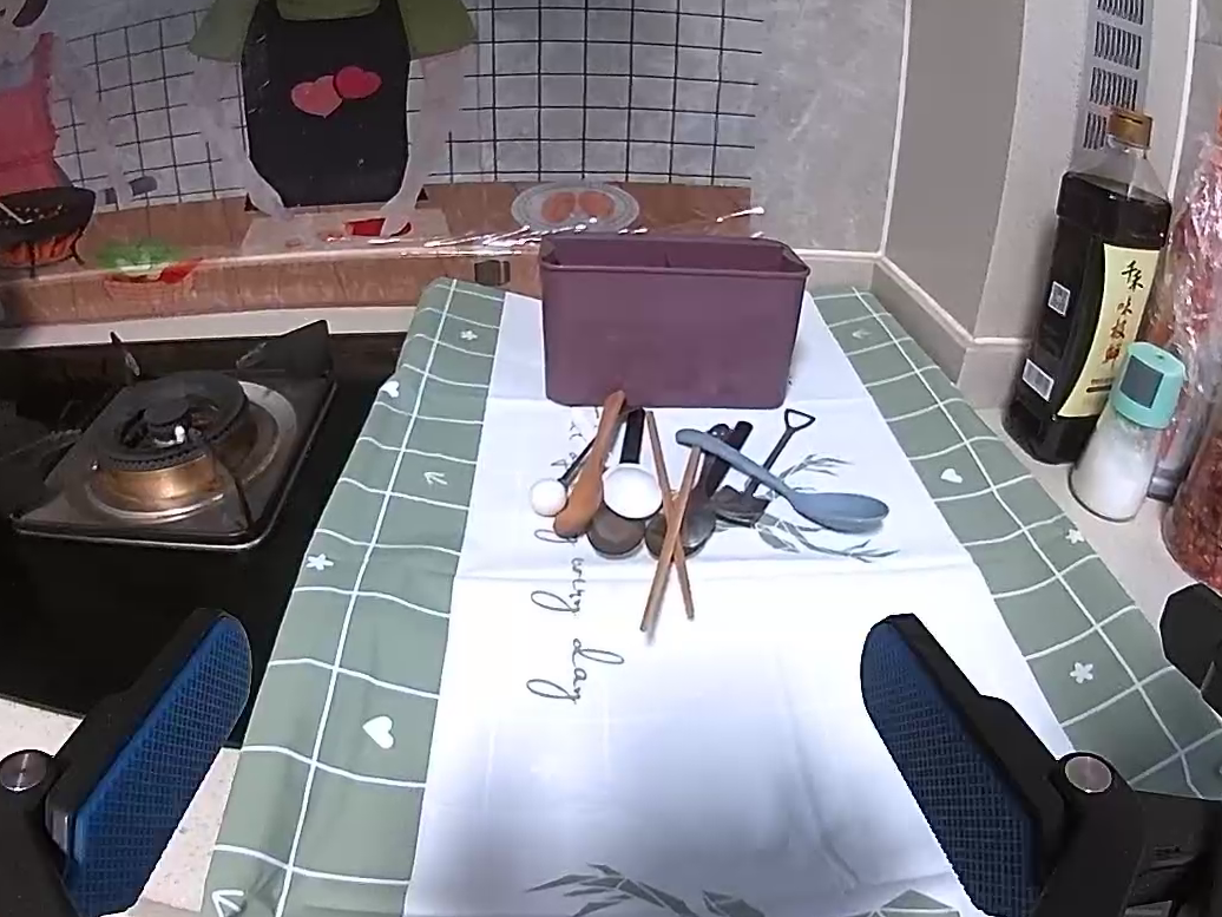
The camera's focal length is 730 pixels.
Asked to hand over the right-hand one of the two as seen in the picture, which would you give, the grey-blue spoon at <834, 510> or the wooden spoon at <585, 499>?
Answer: The grey-blue spoon.
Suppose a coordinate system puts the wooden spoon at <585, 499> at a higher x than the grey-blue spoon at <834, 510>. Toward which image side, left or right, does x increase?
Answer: Left.
